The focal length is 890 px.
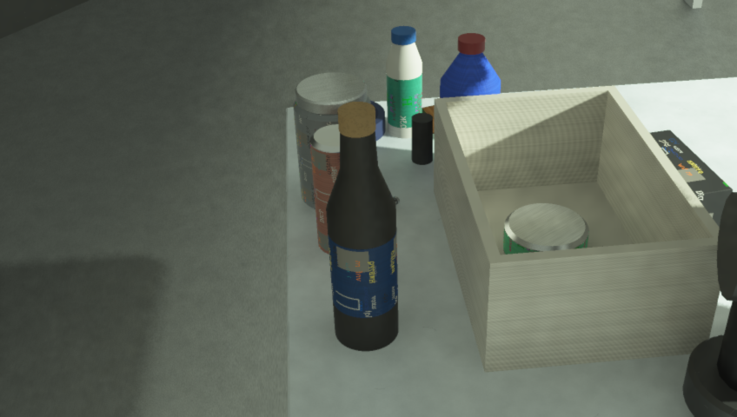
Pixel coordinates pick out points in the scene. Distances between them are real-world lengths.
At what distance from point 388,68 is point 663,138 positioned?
1.104ft

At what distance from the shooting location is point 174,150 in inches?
110.82

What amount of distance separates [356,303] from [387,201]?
0.100 metres

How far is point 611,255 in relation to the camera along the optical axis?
2.382 feet

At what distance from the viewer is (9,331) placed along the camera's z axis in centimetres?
211.3

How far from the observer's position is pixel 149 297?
7.222 ft

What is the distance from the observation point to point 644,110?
1184 mm

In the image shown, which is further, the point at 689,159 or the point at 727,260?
the point at 689,159

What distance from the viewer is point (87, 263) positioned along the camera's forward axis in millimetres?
2328

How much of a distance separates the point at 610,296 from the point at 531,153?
291mm

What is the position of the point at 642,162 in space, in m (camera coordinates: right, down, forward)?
(0.272, -0.045, 0.885)

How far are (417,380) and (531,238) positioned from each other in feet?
0.655

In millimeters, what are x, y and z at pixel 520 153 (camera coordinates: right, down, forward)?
(171, -62, 1005)

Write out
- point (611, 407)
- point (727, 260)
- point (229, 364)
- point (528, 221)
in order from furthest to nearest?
point (229, 364)
point (528, 221)
point (611, 407)
point (727, 260)

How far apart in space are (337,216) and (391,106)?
41.1 cm

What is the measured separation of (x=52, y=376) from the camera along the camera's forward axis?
1979mm

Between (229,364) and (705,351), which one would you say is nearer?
(705,351)

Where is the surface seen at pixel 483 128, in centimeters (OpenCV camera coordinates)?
(12.7, -8.9, 98.3)

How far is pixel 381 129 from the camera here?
1.141 m

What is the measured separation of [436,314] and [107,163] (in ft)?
6.929

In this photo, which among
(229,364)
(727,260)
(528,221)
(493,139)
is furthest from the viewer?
(229,364)

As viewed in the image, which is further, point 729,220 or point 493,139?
point 493,139

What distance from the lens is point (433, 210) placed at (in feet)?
3.288
